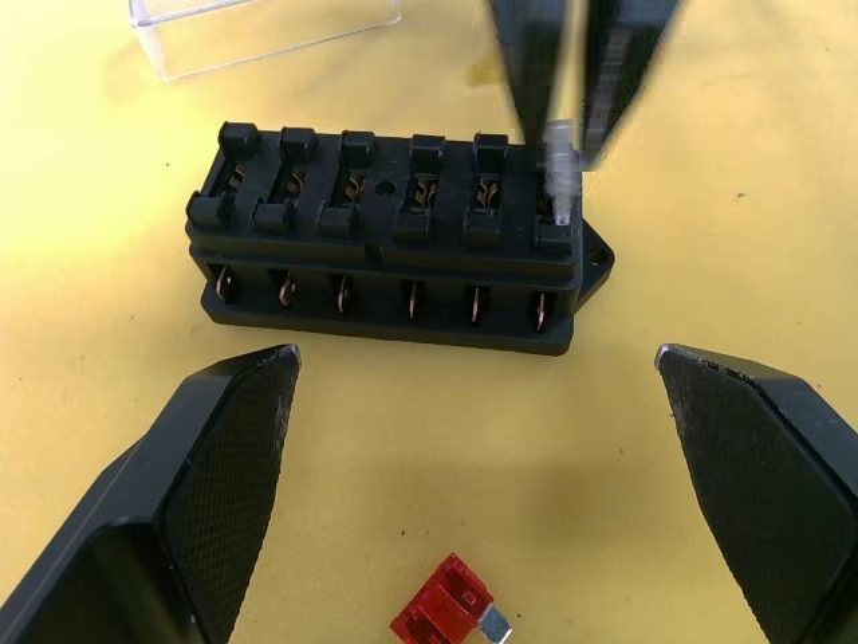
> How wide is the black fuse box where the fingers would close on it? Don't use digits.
Fifty-three millimetres.
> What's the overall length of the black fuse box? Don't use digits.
One hundred twelve millimetres.
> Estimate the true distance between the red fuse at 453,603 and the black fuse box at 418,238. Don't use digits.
Eighty-one millimetres.
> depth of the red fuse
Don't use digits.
One hundred thirteen millimetres.
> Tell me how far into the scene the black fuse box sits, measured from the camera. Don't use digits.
One hundred twenty-three millimetres.
